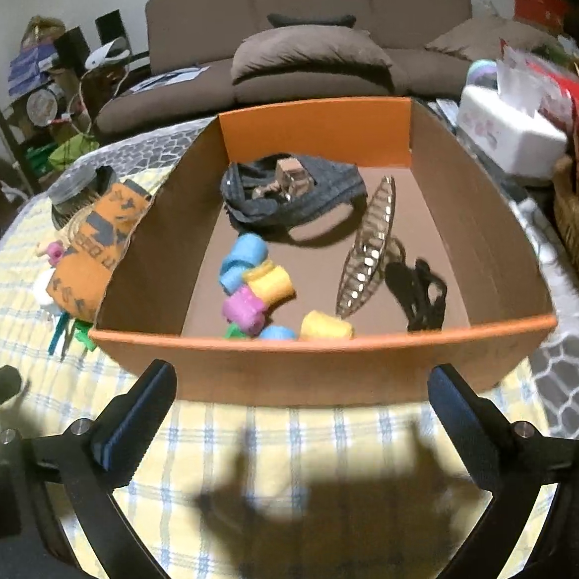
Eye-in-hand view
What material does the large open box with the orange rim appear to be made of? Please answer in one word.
Cardboard
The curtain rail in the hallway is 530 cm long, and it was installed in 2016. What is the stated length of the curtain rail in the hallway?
530 cm
Please tell me how long the gold hair clip @ (367, 252) is.
about 11.6 centimeters
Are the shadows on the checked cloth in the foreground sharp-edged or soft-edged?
Soft-edged
Measure the width of the gold hair clip @ (367, 252) from the image.
about 2.8 centimeters
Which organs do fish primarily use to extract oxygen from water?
Their gills
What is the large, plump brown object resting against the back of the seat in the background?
A cushion
